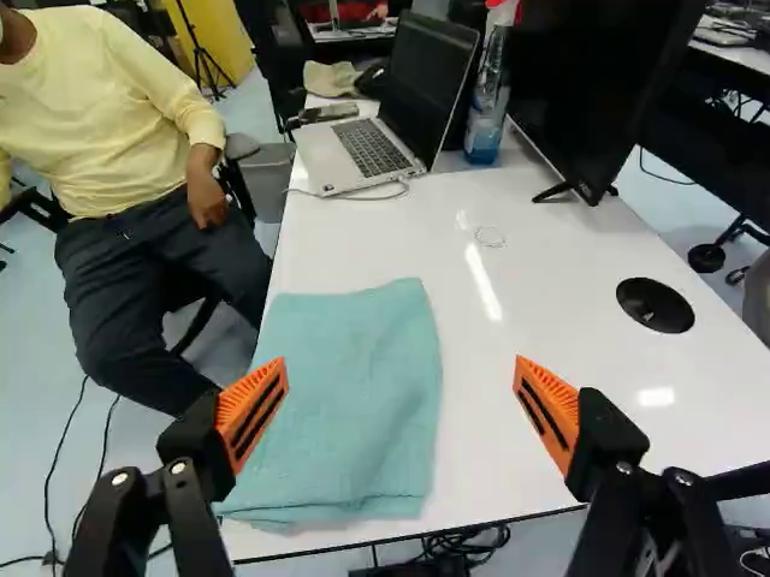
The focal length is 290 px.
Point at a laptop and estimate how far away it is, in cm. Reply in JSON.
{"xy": [362, 144], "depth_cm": 64.2}
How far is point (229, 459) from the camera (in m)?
0.121
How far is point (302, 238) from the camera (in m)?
0.465
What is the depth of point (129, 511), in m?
0.096
